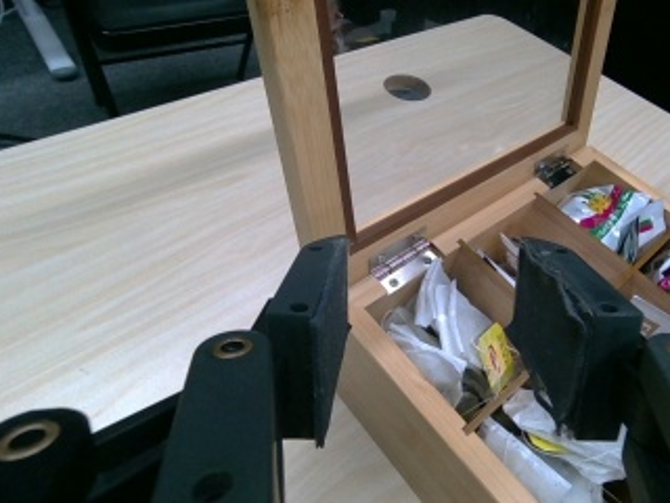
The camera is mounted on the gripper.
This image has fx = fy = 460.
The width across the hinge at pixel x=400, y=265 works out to 0.02 m.
